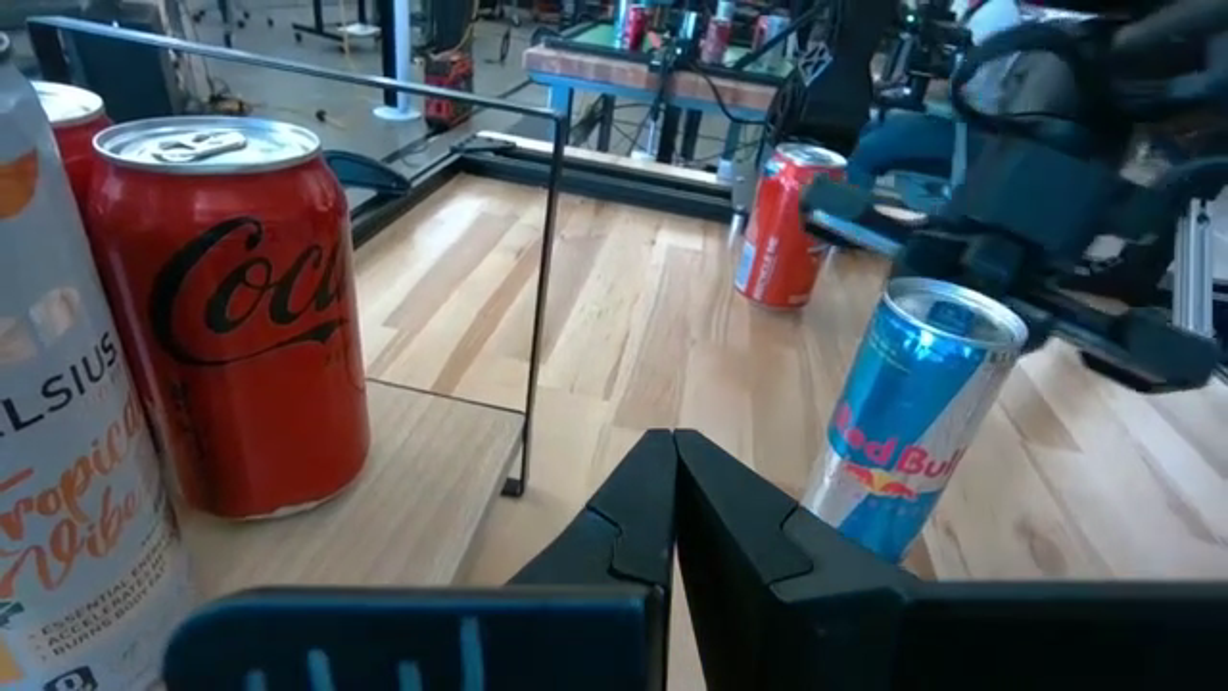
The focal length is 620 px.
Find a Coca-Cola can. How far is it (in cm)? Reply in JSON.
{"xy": [240, 309], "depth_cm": 16.8}
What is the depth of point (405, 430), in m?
0.265
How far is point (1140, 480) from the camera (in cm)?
38.5
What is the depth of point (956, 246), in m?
0.272
